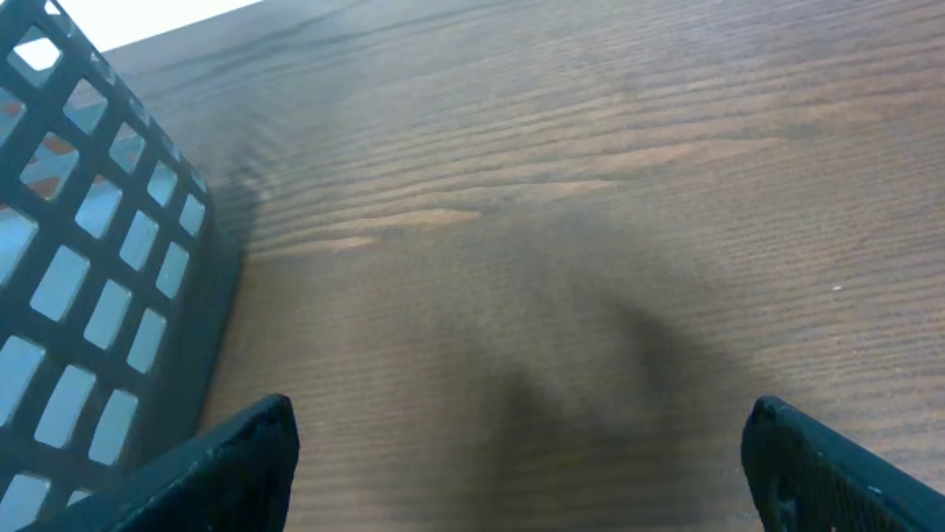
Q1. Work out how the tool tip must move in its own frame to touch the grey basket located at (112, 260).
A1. 6.2 in left, then 1.1 in down, then 4.4 in forward.

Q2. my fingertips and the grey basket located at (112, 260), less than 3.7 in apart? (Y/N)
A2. N.

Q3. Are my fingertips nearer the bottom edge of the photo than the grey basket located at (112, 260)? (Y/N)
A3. Y.

